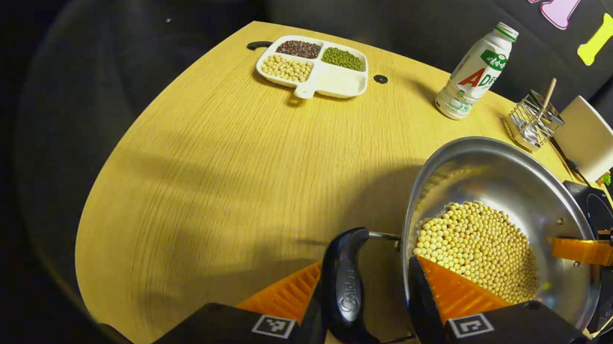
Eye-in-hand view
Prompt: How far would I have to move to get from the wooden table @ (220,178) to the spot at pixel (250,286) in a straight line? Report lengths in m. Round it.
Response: ~0.10 m.

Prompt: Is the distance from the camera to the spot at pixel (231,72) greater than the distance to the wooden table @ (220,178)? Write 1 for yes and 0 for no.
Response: 1

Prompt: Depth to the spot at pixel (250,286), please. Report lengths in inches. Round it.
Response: ~6 in.

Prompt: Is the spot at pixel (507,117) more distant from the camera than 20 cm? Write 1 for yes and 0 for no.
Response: 1

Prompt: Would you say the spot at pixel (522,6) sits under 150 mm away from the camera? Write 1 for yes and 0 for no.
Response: 0

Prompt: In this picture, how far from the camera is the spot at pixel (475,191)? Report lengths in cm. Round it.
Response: ~21 cm.

